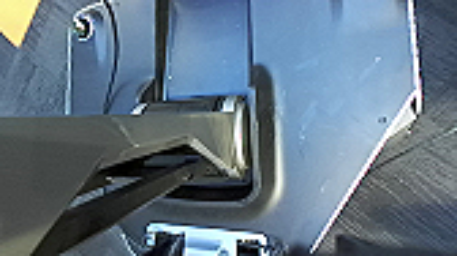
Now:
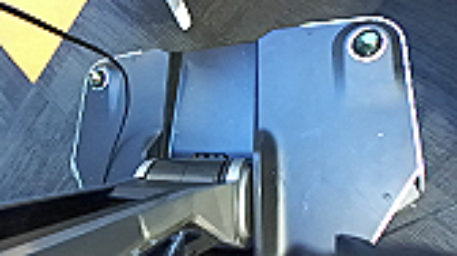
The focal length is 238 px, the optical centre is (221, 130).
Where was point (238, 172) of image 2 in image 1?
[232, 106]
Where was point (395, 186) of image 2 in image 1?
[392, 109]
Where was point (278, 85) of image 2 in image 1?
[272, 17]
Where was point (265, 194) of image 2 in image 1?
[262, 129]
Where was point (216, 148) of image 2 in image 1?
[211, 90]
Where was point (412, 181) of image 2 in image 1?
[409, 102]
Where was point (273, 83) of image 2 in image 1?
[266, 15]
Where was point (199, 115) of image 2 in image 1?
[192, 58]
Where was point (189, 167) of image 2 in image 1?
[183, 105]
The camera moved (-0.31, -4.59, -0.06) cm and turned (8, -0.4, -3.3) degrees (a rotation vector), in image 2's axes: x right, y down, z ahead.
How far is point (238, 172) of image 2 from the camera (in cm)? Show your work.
In image 1: (232, 106)
Lens distortion: small
Corrected for the turn = (232, 106) rotated by (-8, 0.4, 3.3) degrees = (234, 140)
Parallax in y = 140 - 172 = -32 px
Pixels from centre = 140 - 130 = 10 px
Depth = (focal length × move down - pixels from centre × move ahead) / parallax = (238 × (-4.59) - 10 × (-0.06)) / (-32) = (-1092.42 - (-0.6)) / (-32) = -1091.82 / (-32) = 34.1 cm
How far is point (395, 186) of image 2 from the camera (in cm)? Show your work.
In image 1: (392, 109)
Lens distortion: small
Corrected for the turn = (392, 109) rotated by (-8, 0.4, 3.3) degrees = (395, 152)
Parallax in y = 152 - 186 = -34 px
Pixels from centre = 152 - 130 = 22 px
Depth = (focal length × move down - pixels from centre × move ahead) / parallax = (238 × (-4.59) - 22 × (-0.06)) / (-34) = (-1092.42 - (-1.32)) / (-34) = -1091.1 / (-34) = 32.1 cm
